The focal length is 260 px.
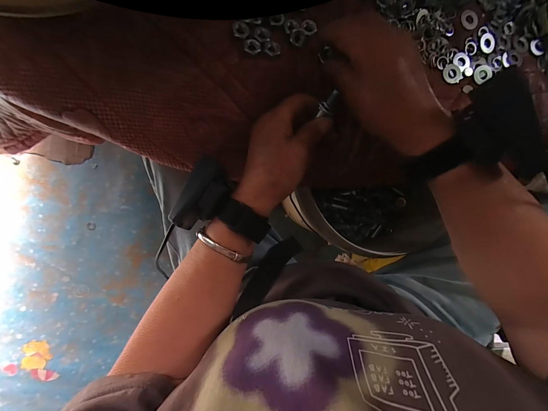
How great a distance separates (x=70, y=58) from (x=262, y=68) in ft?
0.533

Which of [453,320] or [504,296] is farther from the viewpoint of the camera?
[453,320]

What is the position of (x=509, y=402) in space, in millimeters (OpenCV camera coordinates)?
(142, 119, 158)

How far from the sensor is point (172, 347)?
0.221 meters

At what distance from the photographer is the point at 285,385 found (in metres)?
0.166

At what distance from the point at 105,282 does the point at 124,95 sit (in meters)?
0.649

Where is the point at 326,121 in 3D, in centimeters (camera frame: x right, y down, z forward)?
(5.3, -8.5, 26.4)

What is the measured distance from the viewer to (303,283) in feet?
1.013

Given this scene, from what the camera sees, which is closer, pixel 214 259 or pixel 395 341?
pixel 395 341

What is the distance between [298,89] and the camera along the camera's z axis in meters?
0.269

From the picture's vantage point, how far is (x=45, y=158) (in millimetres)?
668

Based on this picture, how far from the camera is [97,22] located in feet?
0.747

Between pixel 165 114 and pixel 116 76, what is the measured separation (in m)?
0.047

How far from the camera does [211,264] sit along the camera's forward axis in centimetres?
23.9

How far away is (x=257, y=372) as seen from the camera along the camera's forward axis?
0.175 m

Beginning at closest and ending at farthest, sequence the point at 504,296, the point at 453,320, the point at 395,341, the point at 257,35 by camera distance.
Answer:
the point at 395,341 → the point at 504,296 → the point at 257,35 → the point at 453,320

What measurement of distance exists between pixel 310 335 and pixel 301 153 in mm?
154

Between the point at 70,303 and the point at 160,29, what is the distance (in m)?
0.739

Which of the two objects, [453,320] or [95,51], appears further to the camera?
[453,320]

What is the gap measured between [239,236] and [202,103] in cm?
13.4

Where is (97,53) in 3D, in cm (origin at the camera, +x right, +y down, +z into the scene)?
(-15.1, -13.0, 22.5)

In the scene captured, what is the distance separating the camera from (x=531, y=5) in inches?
12.17

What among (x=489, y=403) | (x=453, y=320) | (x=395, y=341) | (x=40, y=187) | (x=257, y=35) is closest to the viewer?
(x=489, y=403)
